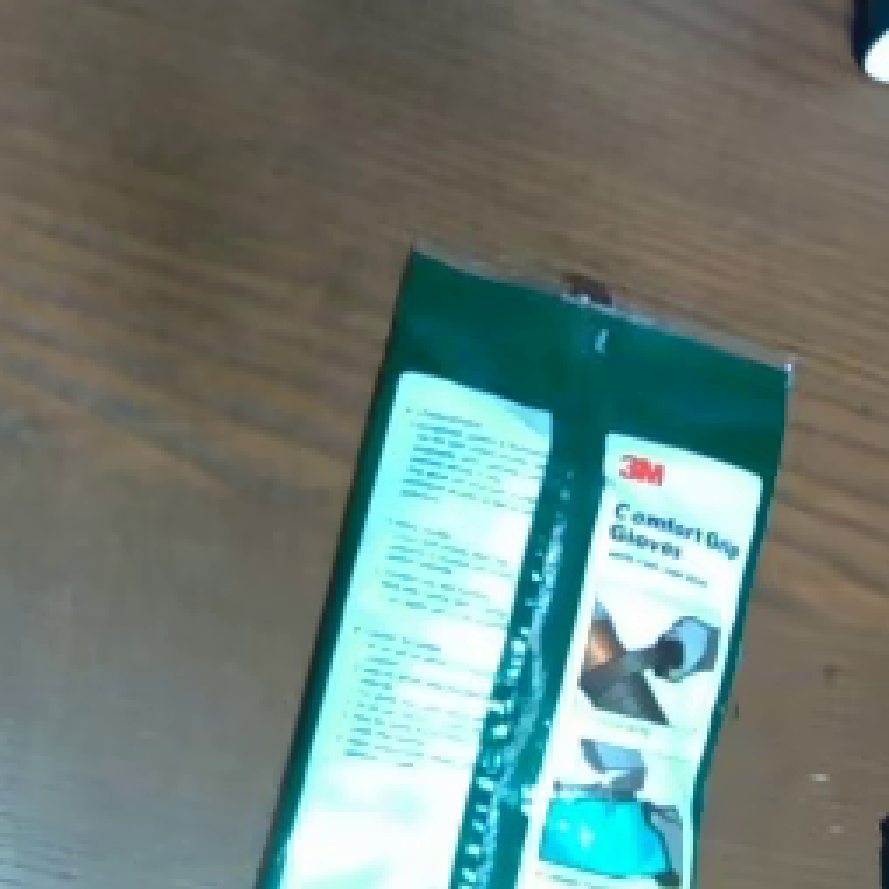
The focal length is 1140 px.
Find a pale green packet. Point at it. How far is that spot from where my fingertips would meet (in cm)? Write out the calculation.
Where the fingertips would meet: pixel (354, 810), depth ≈ 9.5 cm
Pale green packet: pixel (516, 701), depth ≈ 35.1 cm
Forward = object depth - fingertip depth = 35.1 - 9.5 = 25.6 cm
Right of the fingertips ≈ 4.7 cm
Down from the fingertips ≈ 5.7 cm
Total distance = sqrt(forward^2 + right^2 + down^2) = sqrt(25.6^2 + 4.7^2 + 5.7^2) = 26.6 cm
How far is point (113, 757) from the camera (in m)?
0.334
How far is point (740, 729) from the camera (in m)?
0.380
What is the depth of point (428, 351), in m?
0.371
